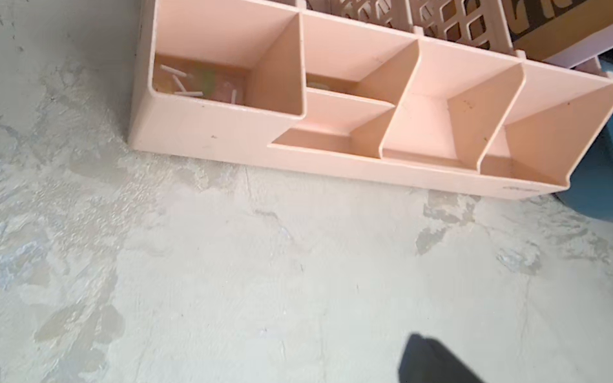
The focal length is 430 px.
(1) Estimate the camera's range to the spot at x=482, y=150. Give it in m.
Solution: Approximately 0.334 metres.
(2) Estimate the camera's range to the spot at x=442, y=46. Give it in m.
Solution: Approximately 0.278 metres.
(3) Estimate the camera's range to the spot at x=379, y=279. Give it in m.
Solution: Approximately 0.336 metres.
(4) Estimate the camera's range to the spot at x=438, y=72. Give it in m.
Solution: Approximately 0.313 metres.
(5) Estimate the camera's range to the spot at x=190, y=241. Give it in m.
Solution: Approximately 0.277 metres.
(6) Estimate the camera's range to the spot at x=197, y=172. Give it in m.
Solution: Approximately 0.289 metres.
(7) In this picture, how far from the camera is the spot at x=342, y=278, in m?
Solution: Approximately 0.323 metres.
